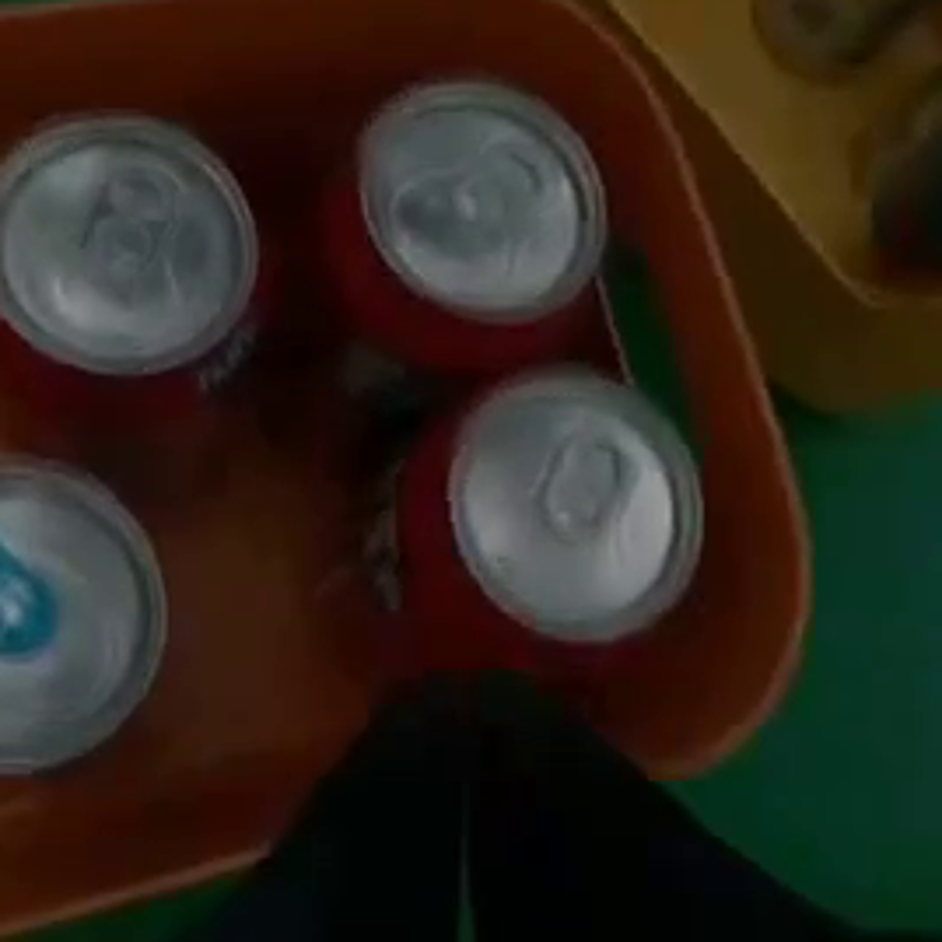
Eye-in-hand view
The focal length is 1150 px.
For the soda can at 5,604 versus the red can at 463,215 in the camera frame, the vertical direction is down.
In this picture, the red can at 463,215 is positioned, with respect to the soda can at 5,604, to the right.
